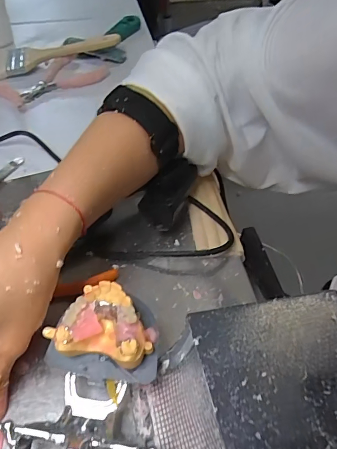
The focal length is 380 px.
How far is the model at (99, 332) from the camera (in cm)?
24.3
